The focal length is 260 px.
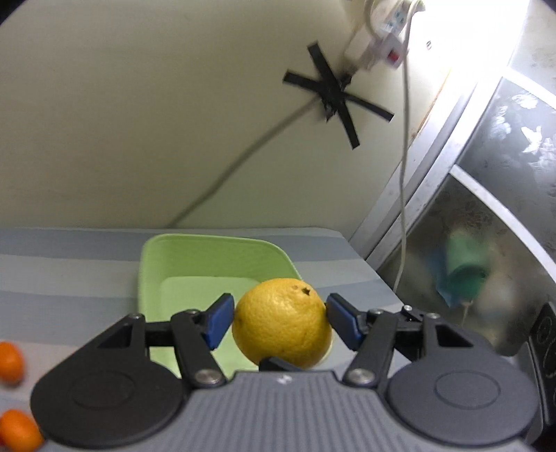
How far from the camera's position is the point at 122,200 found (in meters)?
0.311

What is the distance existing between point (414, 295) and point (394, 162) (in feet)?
1.057

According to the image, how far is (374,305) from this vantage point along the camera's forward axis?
0.408 m

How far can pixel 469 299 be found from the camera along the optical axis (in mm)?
453

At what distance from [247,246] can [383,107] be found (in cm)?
33.5

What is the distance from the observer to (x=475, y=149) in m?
0.414

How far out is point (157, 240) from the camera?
26.5cm

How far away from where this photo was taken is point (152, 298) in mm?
226

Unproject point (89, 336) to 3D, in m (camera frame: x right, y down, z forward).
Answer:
(-0.196, 0.098, 0.192)

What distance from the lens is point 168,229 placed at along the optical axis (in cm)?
37.0

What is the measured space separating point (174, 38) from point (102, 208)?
0.804 feet

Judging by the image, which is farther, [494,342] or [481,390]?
[494,342]

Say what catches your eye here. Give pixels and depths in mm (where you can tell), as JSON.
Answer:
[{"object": "light green bowl", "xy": [208, 240], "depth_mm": 305}, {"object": "hanging cable", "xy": [402, 174]}, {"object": "big yellow citrus fruit", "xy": [280, 333], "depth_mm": 111}]

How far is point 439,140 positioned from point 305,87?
0.331 metres

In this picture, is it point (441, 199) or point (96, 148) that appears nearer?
point (96, 148)

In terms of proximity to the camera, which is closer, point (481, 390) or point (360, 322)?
point (481, 390)

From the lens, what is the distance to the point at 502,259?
38.9 cm

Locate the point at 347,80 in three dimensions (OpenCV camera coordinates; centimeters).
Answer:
(9.3, -23.6, 32.5)
